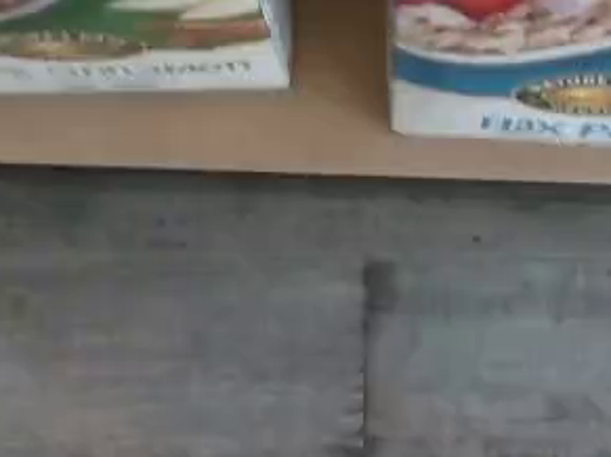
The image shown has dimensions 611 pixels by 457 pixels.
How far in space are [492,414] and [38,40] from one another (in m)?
0.253

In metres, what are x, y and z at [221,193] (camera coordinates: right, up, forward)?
(-0.036, 0.015, 0.538)

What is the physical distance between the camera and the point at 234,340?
533 millimetres

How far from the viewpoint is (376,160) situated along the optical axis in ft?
1.496

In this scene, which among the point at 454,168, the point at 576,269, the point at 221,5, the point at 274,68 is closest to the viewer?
the point at 221,5

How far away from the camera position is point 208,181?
0.538m

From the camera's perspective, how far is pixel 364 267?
1.742 feet

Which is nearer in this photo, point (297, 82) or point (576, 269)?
point (297, 82)

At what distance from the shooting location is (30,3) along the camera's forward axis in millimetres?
332

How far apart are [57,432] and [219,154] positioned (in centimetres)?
15.4

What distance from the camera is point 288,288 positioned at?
1.749 ft

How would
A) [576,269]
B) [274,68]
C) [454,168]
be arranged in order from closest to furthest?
[274,68], [454,168], [576,269]

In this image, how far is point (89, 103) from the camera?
1.521 ft

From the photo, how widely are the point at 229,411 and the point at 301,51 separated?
0.531ft

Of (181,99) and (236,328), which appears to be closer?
(181,99)

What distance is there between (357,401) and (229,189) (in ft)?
0.341

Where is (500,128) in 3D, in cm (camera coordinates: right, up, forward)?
(6.4, 3.2, 40.9)

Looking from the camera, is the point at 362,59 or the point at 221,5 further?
the point at 362,59

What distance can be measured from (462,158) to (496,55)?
0.376ft

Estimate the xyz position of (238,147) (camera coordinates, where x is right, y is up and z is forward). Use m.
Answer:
(-0.024, 0.029, 0.459)

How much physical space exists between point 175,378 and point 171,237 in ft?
0.193

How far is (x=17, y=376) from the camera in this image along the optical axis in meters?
0.540

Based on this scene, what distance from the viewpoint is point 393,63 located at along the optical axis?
0.363m
